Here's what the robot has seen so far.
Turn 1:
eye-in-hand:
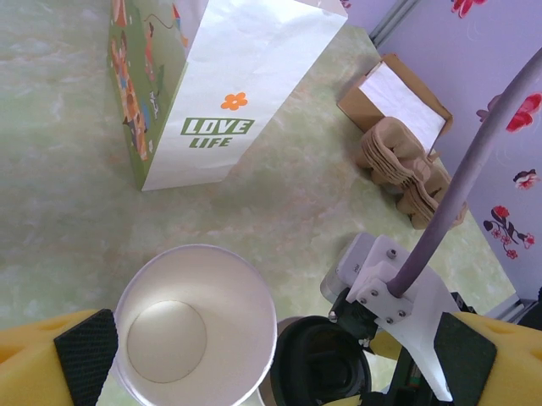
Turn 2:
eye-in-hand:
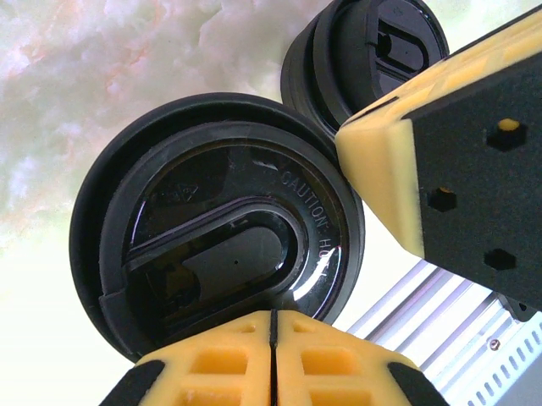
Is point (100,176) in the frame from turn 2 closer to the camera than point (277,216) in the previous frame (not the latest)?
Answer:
yes
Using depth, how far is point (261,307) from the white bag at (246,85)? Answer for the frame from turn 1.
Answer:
18.6 centimetres
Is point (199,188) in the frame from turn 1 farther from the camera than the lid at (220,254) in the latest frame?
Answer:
yes
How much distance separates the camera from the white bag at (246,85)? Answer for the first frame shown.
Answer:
28.7 centimetres
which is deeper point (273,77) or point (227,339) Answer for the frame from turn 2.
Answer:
point (273,77)
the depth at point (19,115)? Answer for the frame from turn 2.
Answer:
17.3 centimetres
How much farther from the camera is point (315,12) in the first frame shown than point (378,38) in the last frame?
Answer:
7.1 centimetres
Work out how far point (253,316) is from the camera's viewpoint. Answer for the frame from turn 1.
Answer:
21.0 centimetres
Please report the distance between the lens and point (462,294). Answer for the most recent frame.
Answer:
27.5 centimetres
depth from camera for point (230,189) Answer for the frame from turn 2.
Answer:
9.0 centimetres
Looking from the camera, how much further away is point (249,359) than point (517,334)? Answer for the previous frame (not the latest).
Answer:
12.7 centimetres
